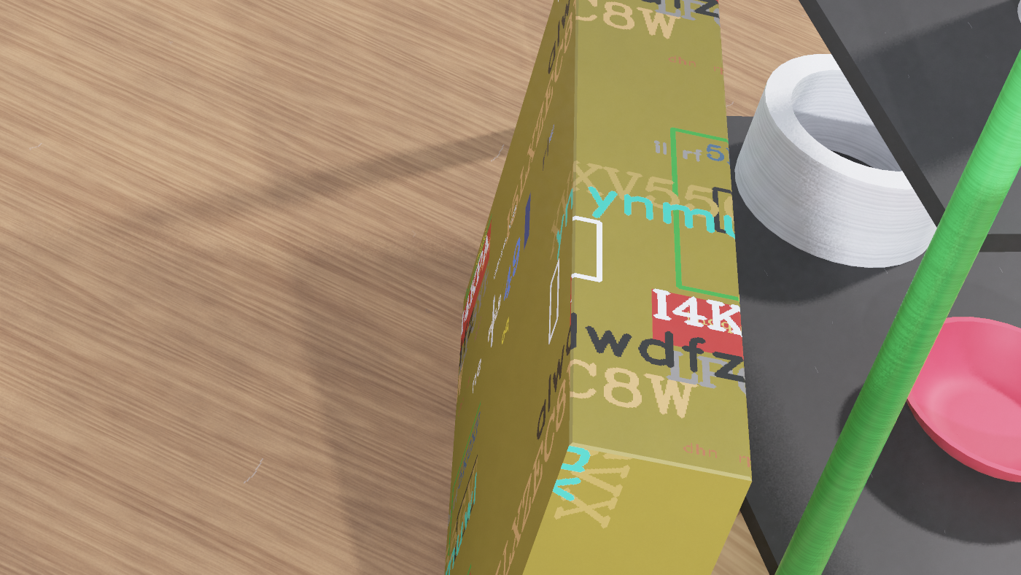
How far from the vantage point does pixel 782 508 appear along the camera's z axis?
93.0 centimetres

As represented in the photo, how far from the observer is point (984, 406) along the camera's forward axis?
1.004 m

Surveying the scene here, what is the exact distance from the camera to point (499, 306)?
2.856 ft

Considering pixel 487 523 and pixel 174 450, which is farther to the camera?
pixel 174 450

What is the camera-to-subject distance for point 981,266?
1.088m

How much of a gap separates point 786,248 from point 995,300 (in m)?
0.102

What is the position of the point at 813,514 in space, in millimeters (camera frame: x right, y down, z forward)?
(114, 86, 862)

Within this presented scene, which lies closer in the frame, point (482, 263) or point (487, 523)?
point (487, 523)

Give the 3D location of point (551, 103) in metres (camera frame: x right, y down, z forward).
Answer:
(0.015, -0.067, 0.838)

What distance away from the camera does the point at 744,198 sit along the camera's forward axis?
42.56 inches

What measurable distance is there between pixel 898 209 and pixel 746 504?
0.187m

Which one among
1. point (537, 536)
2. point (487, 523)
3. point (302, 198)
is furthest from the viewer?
point (302, 198)

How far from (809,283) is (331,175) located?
0.734 ft

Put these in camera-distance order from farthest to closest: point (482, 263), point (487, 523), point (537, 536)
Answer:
1. point (482, 263)
2. point (487, 523)
3. point (537, 536)

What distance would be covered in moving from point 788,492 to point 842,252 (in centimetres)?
16.2

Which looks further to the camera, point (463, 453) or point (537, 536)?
point (463, 453)

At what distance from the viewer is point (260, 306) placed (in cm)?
96.2

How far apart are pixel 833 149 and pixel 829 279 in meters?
0.102

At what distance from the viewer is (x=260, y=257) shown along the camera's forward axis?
985 millimetres

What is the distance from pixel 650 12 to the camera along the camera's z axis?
0.833 m

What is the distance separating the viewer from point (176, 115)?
3.425 feet

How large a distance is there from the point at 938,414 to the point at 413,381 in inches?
9.09

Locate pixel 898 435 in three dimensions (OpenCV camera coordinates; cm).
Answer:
(16.7, 6.4, 98.1)
